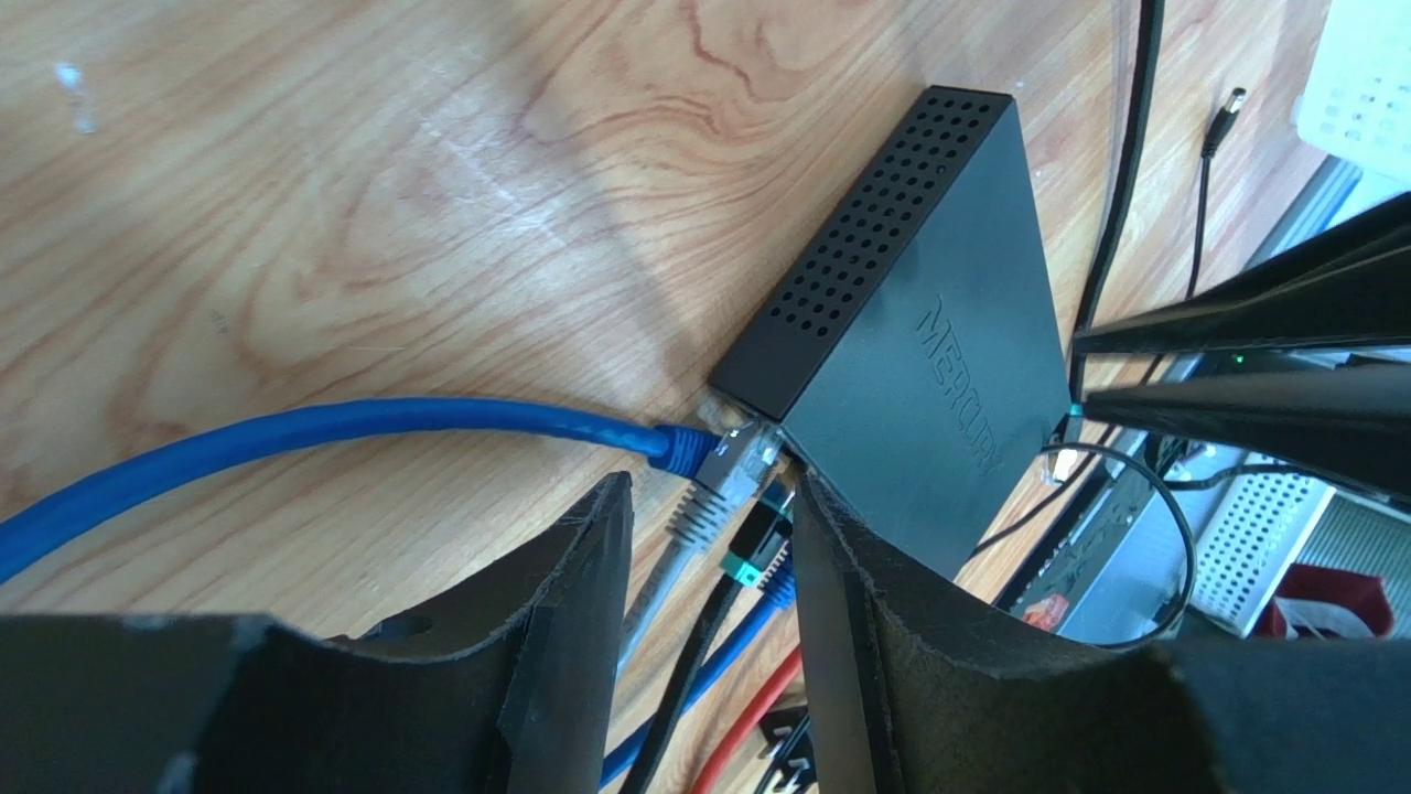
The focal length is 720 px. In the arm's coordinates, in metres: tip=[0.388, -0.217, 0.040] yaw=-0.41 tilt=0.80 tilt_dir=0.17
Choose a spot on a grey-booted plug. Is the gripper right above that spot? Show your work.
Grey-booted plug: at (709, 496)
Where the gripper would land: (648, 452)
Offset right in the picture ≈ 0.010 m
Offset up in the picture ≈ -0.011 m
Picture right, in the arm's axes = (cos(yaw), sin(yaw)) = (cos(-0.41), sin(-0.41)) = (0.917, -0.399)
Picture up, in the arm's axes = (-sin(yaw), cos(yaw)) = (0.399, 0.917)
Move = offset right × picture right + offset up × picture up = 0.010 × (0.917, -0.399) + (-0.011) × (0.399, 0.917) = (0.005, -0.014) m
Target = tip + move = (0.388, -0.217) + (0.005, -0.014) = (0.393, -0.231) m
Length of the move = √(0.005² + (-0.014)²) = 0.015 m
Lined up (within 0.02 m)? 0.015 < 0.02, so yes
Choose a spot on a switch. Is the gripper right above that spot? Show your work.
Switch: at (927, 347)
Where the gripper would land: (648, 452)
Offset right in the picture ≈ 0.078 m
Offset up in the picture ≈ 0.012 m
Picture right, in the arm's axes = (cos(yaw), sin(yaw)) = (cos(-0.41), sin(-0.41)) = (0.917, -0.399)
Picture up, in the arm's axes = (-sin(yaw), cos(yaw)) = (0.399, 0.917)
Move = offset right × picture right + offset up × picture up = 0.078 × (0.917, -0.399) + 0.012 × (0.399, 0.917) = (0.076, -0.020) m
Target = tip + move = (0.388, -0.217) + (0.076, -0.020) = (0.464, -0.237) m
Length of the move = √(0.076² + (-0.020)²) = 0.079 m
Lined up (within 0.02 m)? 0.079 ≥ 0.02, so no
